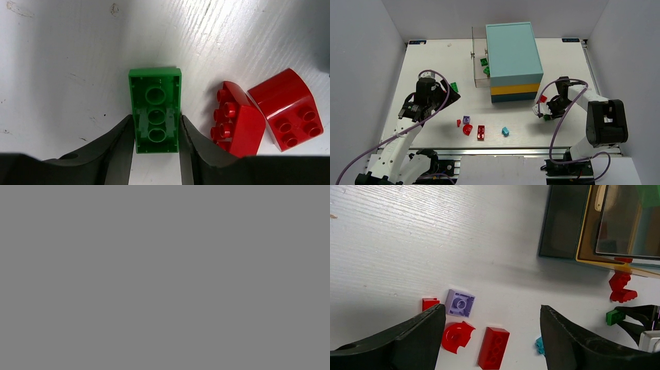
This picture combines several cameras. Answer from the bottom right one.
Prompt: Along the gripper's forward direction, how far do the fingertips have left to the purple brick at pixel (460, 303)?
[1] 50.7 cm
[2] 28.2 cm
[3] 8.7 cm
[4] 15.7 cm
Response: 3

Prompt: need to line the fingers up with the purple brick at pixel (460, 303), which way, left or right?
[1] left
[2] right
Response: 1

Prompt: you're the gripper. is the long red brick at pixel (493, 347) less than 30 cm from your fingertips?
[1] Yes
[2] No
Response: 1

